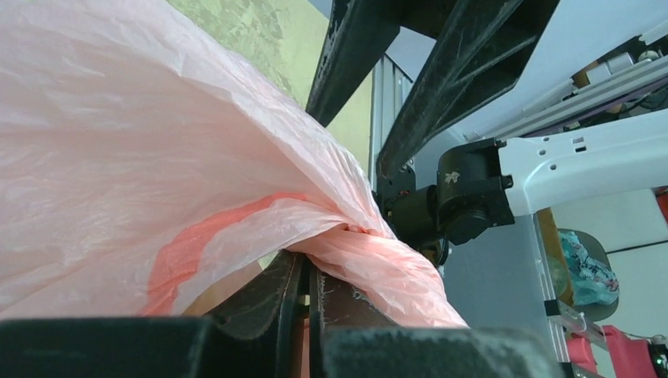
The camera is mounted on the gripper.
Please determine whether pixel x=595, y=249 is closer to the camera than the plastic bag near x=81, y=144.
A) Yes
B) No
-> B) No
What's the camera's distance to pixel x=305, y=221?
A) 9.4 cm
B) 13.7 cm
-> A) 9.4 cm
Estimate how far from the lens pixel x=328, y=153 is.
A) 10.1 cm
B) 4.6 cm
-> A) 10.1 cm
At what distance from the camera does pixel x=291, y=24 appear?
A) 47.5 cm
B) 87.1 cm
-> A) 47.5 cm
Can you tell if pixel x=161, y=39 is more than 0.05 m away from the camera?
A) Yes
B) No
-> A) Yes
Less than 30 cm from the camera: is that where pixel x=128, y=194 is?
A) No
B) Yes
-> B) Yes
